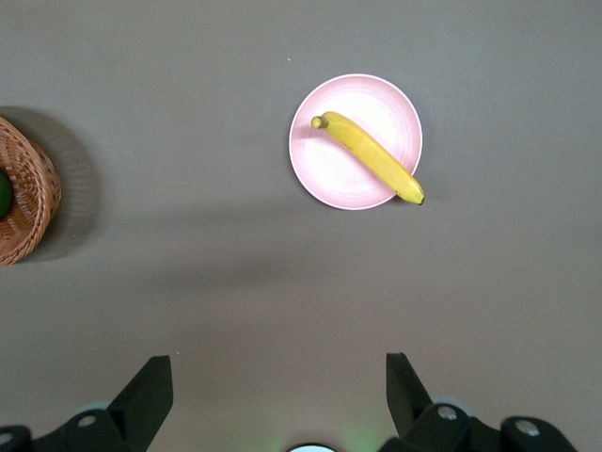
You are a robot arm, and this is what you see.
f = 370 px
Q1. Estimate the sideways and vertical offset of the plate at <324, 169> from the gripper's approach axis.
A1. right: 4.8 centimetres, then up: 10.3 centimetres

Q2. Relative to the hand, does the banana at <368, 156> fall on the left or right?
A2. right

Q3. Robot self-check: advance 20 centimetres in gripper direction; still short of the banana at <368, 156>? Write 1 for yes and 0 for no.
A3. 1

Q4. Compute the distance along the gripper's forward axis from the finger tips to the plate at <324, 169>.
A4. 41.3 centimetres

